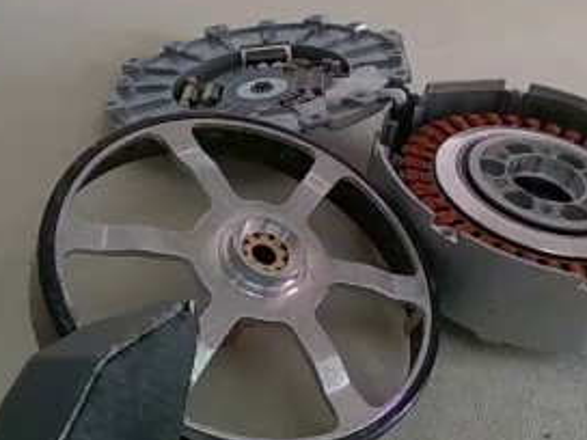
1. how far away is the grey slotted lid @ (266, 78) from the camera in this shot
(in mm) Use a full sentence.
The grey slotted lid @ (266, 78) sits 266 millimeters from the camera.
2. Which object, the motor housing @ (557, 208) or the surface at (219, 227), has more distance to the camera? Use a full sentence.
Seen from the camera, of the motor housing @ (557, 208) and the surface at (219, 227) the further one is the motor housing @ (557, 208).
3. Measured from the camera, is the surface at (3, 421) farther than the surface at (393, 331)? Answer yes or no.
no
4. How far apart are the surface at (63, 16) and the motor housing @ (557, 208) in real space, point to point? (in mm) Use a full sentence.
The direct distance between the surface at (63, 16) and the motor housing @ (557, 208) works out to 181 millimeters.
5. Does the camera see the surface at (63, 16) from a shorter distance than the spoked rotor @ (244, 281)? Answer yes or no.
no
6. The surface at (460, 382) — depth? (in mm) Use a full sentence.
Looking through the camera, the surface at (460, 382) is about 193 millimeters away.
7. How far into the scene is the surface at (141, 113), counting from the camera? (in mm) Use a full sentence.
From the viewpoint of this photo, the surface at (141, 113) is 252 millimeters away.
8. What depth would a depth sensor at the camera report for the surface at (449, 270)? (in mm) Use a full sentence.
The scene depth at the surface at (449, 270) is 196 millimeters.
